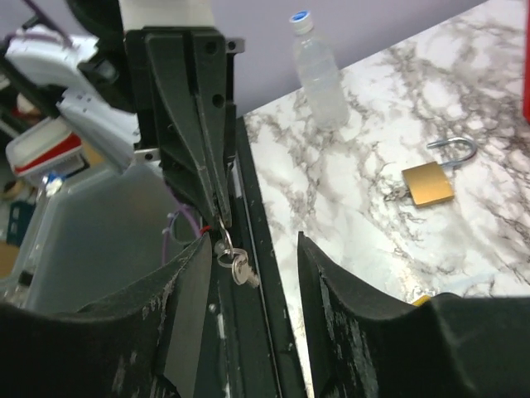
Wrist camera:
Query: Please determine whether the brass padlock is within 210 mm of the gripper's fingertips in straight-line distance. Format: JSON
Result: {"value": false}
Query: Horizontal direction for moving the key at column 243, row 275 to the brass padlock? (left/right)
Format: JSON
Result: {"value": "right"}
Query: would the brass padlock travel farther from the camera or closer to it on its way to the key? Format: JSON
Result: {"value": "closer"}
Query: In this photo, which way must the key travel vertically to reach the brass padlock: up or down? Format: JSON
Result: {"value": "up"}
